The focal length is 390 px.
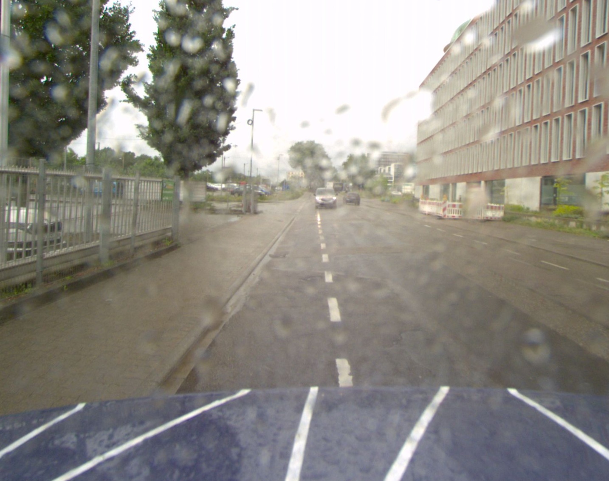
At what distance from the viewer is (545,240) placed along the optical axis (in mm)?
16067

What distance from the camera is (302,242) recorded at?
1306 cm

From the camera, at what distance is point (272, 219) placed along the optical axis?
68.8ft

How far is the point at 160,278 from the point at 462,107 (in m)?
46.3

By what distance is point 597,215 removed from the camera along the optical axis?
18396 mm

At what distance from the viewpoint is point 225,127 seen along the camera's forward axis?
21.1 meters

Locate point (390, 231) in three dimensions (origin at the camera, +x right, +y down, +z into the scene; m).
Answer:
(3.62, -0.41, 16.24)

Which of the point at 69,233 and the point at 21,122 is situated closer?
the point at 69,233

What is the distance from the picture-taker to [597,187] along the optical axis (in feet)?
69.6

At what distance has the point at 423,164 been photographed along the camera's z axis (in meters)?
64.8

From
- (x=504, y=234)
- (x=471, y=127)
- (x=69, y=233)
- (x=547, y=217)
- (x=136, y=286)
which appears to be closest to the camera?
(x=69, y=233)

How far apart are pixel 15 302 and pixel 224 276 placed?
11.3 ft

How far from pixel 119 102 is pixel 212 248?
13.8m

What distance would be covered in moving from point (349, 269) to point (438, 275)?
73.5 inches

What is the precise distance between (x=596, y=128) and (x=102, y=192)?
83.3 feet

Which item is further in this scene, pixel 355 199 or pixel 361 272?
pixel 355 199

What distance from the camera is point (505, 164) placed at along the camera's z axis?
33152 millimetres

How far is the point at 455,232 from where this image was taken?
1816 cm

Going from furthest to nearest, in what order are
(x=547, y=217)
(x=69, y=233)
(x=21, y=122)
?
(x=547, y=217), (x=21, y=122), (x=69, y=233)

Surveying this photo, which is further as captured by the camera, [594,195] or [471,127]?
[471,127]

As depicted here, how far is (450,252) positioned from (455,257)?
767mm

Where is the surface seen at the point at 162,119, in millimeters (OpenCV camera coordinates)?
(-7734, -6614, 20606)

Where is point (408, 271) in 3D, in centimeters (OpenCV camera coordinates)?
(222, 62, 829)
